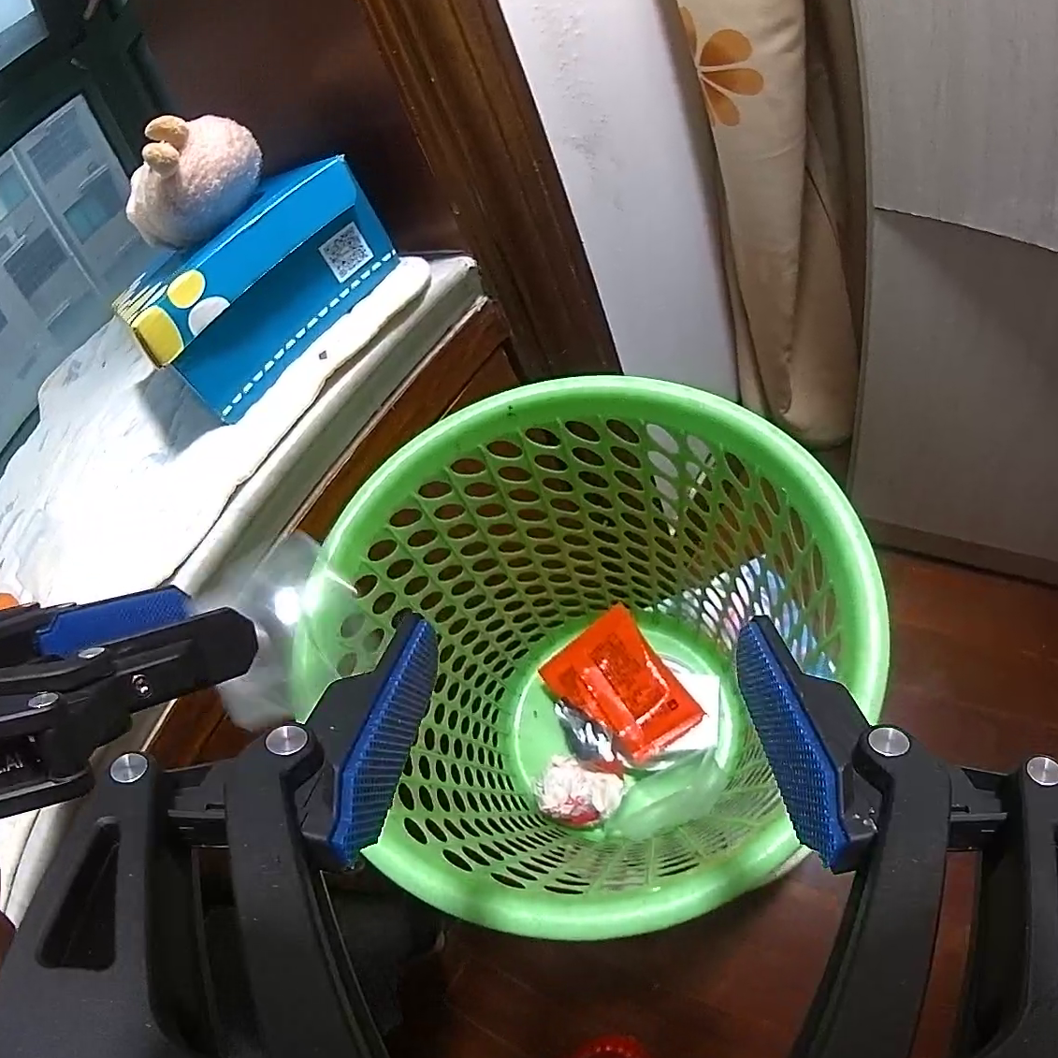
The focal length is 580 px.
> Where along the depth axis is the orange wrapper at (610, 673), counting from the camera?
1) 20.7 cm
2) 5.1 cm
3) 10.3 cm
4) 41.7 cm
4) 41.7 cm
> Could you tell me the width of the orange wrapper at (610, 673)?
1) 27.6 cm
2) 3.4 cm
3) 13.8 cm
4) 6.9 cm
4) 6.9 cm
